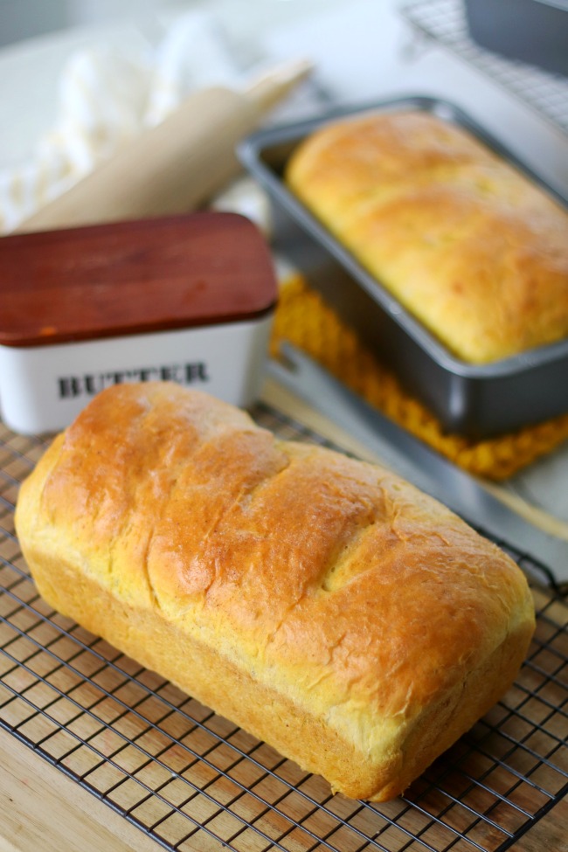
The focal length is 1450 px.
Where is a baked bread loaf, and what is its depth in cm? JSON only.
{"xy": [274, 582], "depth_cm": 55.5}
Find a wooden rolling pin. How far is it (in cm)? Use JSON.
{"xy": [170, 157], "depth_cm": 82.9}
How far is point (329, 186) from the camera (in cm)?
78.3
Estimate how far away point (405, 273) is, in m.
0.729
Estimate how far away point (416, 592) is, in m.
0.548
